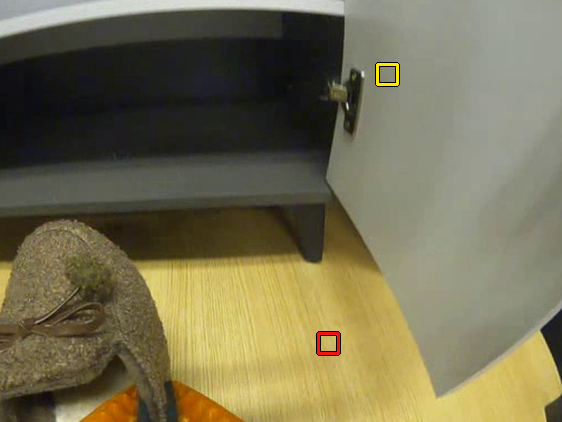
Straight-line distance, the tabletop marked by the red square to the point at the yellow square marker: 0.29 meters.
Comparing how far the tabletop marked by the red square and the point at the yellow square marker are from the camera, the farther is the tabletop marked by the red square.
